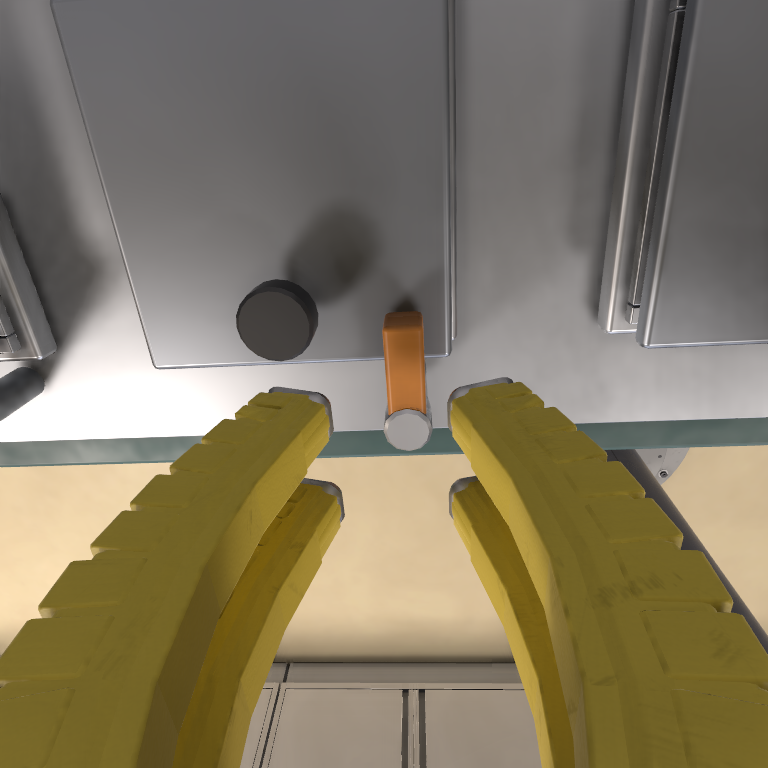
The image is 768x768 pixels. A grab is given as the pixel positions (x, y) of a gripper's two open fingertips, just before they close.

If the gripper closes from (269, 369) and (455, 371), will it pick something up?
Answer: No

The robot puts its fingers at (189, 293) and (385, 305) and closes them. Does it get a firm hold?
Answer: Yes

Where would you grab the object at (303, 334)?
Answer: [[230, 267], [340, 347]]

